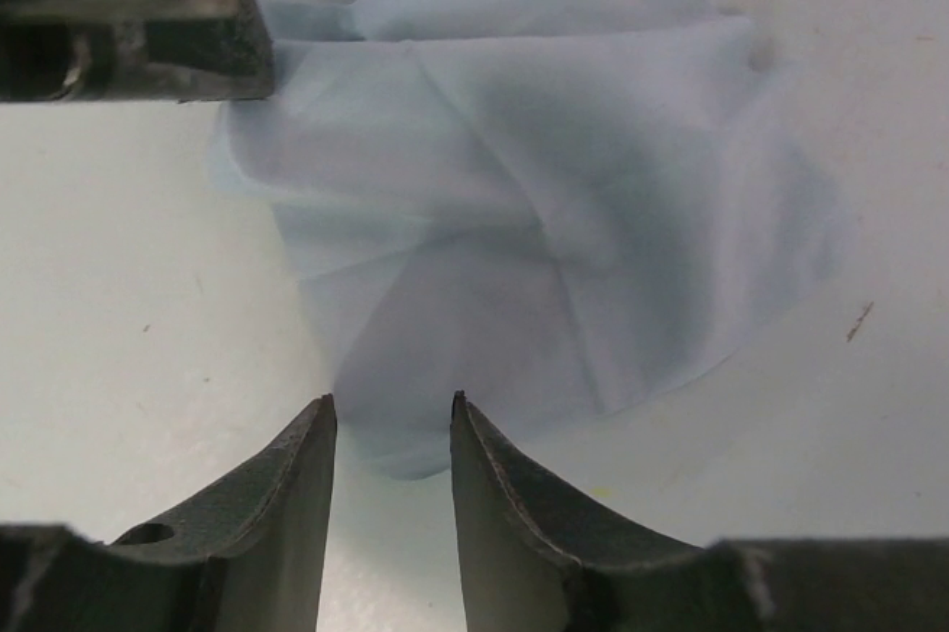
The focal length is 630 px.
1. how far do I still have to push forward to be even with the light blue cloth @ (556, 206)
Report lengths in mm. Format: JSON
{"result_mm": 37}
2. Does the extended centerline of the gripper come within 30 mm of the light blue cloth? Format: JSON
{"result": false}
